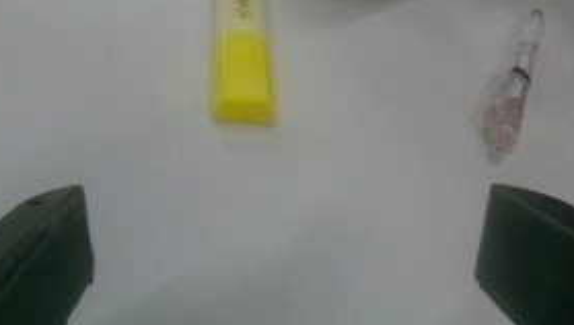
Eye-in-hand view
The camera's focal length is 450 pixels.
Estimate the distance between the camera and the pen at pixel 511,85. Measure in inches. Just the number. Answer: 9.0
The highlighter at pixel 243,38 — depth, in inches? Just the number. Answer: 7.6
Distance from point 315,319 to the pen at pixel 511,85, in inches? Just the number. Answer: 6.3
I want to know how far the highlighter at pixel 243,38 is from point 208,149. Measure in inches. Just the number. Answer: 2.2
the depth at point 373,97, in inches? Just the number. Answer: 8.3
